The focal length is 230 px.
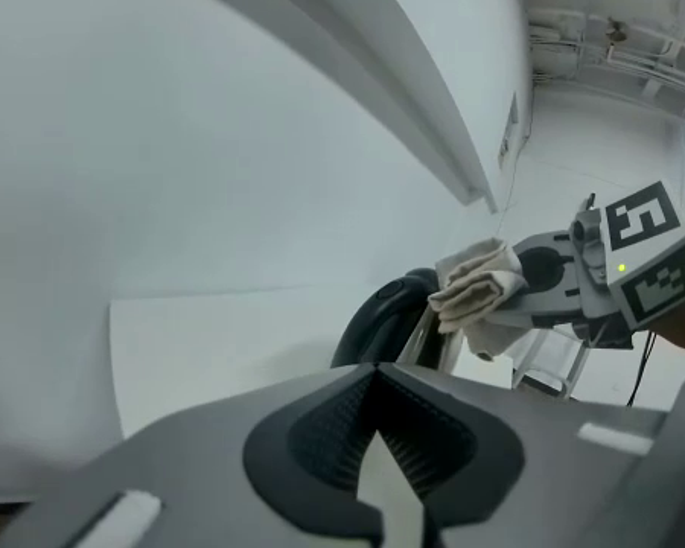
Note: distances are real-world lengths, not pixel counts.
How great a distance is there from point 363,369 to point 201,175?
0.431 meters

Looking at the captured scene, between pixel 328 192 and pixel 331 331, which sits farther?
pixel 328 192

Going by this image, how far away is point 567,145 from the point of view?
133.4 centimetres

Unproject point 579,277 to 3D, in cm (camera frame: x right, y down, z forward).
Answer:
(17.8, 0.7, 12.1)

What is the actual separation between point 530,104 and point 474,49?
6.198ft

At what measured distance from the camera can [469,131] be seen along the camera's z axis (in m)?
0.687

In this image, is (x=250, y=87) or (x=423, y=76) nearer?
(x=250, y=87)

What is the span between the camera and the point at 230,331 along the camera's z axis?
1.326 ft

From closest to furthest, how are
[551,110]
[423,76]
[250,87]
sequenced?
[250,87] → [423,76] → [551,110]

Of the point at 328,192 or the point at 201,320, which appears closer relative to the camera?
the point at 201,320

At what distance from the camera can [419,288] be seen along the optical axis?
0.247 metres

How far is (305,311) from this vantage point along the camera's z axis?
561 mm

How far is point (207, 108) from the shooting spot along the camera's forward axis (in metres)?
0.316

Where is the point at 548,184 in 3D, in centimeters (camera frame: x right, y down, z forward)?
(187.7, -80.7, 151.0)

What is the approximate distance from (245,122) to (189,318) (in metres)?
0.372

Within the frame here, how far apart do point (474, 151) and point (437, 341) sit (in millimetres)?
965

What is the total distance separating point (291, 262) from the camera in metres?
0.607

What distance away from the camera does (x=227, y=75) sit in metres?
0.303

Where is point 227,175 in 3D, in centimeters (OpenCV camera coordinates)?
(-22.2, -18.1, 40.0)

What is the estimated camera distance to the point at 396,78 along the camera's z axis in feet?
1.745

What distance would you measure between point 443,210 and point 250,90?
44.16 inches

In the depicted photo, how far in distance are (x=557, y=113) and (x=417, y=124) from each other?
2.138m

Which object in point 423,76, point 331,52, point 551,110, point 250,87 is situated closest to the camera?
point 250,87
